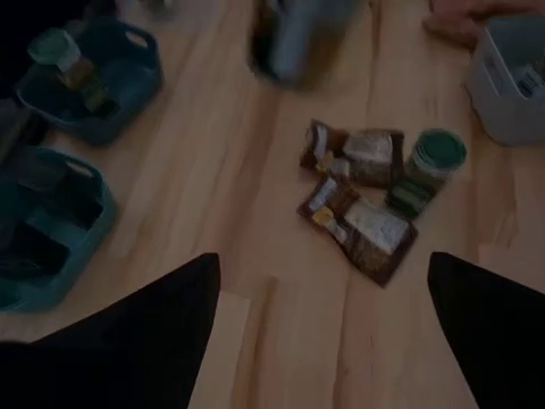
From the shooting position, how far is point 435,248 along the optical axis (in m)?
0.391

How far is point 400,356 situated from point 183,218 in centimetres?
26.6

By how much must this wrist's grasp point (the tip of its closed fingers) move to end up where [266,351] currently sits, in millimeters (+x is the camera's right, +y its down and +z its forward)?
(-22, 121, 242)

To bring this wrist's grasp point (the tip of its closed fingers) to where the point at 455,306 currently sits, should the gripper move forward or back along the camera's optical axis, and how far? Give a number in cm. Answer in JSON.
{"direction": "back", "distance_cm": 1.9}

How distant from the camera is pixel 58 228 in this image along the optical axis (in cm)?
40.7

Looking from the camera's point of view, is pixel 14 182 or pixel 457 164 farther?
pixel 14 182

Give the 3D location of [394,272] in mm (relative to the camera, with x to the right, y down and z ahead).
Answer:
(128, 71, 377)

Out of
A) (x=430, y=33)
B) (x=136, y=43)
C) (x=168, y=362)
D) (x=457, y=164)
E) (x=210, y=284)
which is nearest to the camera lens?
(x=168, y=362)

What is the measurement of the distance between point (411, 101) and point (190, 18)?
34.7 cm

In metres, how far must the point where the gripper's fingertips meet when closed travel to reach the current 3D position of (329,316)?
0.273

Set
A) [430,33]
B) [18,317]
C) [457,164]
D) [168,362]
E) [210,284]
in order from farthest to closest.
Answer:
[430,33], [18,317], [457,164], [210,284], [168,362]

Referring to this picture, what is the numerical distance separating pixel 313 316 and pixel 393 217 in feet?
0.444

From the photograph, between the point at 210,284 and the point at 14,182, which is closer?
the point at 210,284

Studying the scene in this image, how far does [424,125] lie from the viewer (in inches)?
18.25

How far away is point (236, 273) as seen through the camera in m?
0.385

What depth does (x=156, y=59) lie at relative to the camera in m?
0.466

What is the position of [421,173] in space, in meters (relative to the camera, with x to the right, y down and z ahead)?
(0.136, -0.028, 0.326)

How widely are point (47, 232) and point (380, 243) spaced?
0.358 metres

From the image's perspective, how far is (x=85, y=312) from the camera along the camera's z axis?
1.221 ft

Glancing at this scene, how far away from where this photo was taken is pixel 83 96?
1.366 ft

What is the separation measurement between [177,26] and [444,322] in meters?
0.572

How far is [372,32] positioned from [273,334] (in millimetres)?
450

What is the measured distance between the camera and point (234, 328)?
0.361 metres

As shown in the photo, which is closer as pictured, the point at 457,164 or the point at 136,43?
the point at 457,164

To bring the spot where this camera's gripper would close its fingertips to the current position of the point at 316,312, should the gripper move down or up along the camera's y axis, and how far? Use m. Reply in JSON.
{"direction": "down", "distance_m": 0.088}

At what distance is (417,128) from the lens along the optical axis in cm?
46.2

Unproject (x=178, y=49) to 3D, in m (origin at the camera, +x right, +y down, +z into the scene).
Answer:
(-0.132, -0.220, 0.529)
